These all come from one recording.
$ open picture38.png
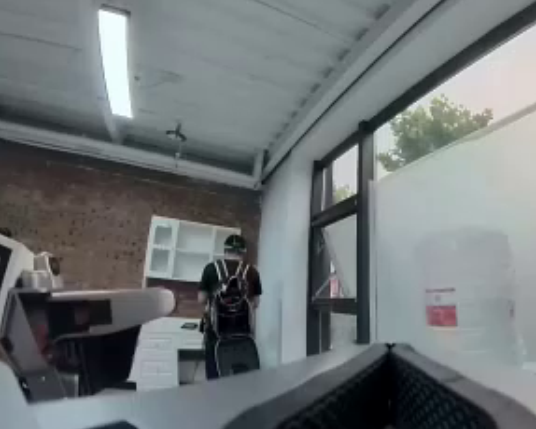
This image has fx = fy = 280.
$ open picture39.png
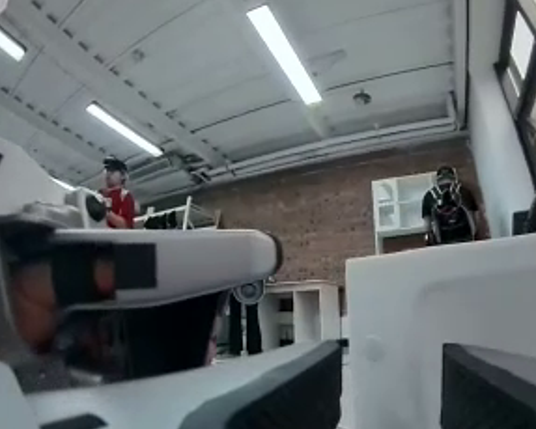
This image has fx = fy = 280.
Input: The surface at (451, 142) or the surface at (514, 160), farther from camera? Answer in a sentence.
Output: It would be the surface at (451, 142).
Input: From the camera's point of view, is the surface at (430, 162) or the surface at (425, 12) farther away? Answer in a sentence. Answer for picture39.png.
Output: That would be the surface at (430, 162).
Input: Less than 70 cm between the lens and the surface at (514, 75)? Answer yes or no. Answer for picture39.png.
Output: no
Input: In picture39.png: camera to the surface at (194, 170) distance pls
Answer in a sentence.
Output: I'd say 481.8 cm.
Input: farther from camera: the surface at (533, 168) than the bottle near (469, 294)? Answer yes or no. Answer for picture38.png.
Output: yes
